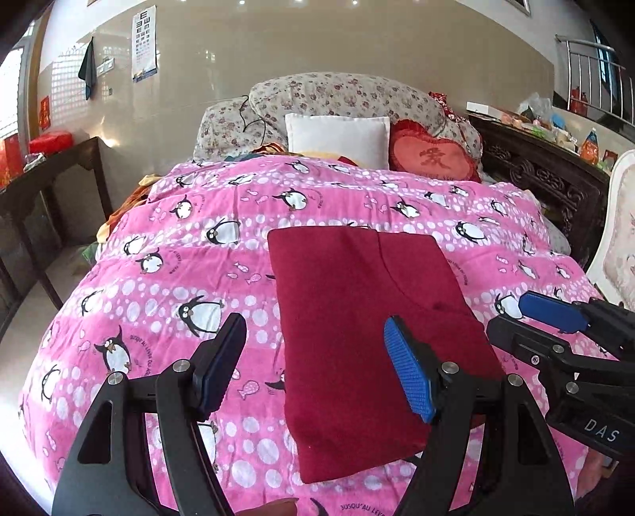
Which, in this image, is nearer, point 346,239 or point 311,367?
point 311,367

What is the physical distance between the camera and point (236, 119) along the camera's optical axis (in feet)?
2.774

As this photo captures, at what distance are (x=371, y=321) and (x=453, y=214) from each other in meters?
0.324

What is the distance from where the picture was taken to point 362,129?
31.89 inches

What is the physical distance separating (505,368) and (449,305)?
116mm

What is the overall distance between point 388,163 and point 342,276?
82.0 centimetres

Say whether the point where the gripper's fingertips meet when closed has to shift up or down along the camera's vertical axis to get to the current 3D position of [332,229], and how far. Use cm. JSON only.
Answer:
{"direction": "up", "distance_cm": 6.9}

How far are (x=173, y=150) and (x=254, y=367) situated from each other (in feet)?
4.549

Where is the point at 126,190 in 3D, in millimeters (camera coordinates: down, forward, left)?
(-463, 1233, 1258)

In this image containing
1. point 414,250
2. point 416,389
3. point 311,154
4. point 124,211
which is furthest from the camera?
point 311,154

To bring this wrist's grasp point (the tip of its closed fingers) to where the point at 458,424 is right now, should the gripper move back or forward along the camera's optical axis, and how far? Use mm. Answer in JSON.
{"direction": "back", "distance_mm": 82}

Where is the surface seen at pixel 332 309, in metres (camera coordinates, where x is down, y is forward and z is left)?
(0.040, 0.194, -0.015)

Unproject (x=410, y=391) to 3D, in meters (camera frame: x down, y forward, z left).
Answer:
(0.050, 0.078, -0.037)

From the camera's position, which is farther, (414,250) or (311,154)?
(311,154)

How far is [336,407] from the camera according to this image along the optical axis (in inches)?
5.47

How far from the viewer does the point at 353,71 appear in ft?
3.120

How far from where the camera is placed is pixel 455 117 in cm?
90.0

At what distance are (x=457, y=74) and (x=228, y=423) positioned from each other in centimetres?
172.0

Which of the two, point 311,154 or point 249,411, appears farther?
point 311,154

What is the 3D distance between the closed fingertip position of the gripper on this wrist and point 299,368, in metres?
0.053

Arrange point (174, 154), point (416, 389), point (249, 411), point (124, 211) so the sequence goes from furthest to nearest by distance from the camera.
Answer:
1. point (174, 154)
2. point (124, 211)
3. point (249, 411)
4. point (416, 389)

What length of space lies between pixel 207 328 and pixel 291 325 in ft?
0.341

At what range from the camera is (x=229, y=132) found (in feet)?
2.803

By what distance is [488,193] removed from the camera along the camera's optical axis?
475 mm

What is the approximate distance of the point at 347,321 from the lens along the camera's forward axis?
0.186 m

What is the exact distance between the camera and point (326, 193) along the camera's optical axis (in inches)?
14.84

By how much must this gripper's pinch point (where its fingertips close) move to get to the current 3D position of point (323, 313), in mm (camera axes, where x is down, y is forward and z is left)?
(8, 61, -8)
